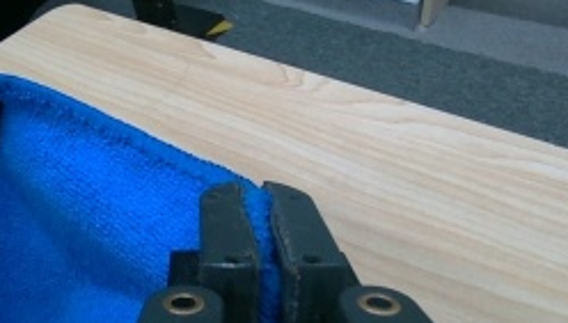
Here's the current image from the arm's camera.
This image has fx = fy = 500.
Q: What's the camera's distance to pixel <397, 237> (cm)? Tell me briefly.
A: Looks like 27.7 cm.
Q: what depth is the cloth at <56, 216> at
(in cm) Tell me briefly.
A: Somewhere near 13.2 cm.
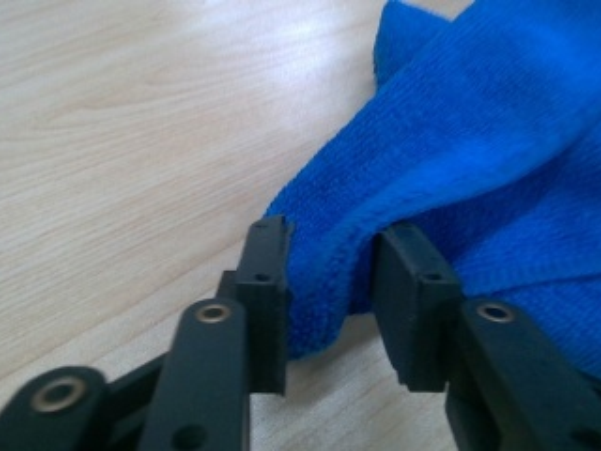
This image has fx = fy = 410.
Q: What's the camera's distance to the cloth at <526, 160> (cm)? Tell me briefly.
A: Looks like 9.8 cm.
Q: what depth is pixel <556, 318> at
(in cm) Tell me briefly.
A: Somewhere near 9.5 cm.
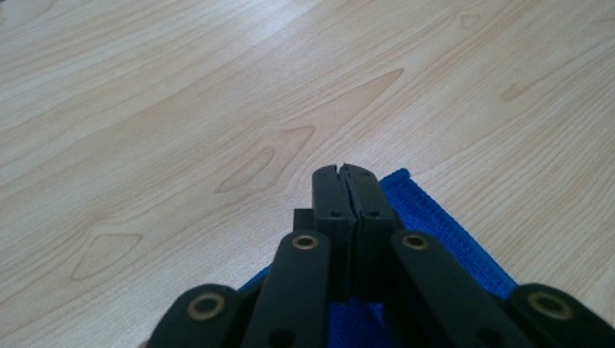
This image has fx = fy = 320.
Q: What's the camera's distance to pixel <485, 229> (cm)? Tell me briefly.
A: Looks like 15.4 cm.
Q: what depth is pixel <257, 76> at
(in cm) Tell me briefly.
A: Somewhere near 18.5 cm.
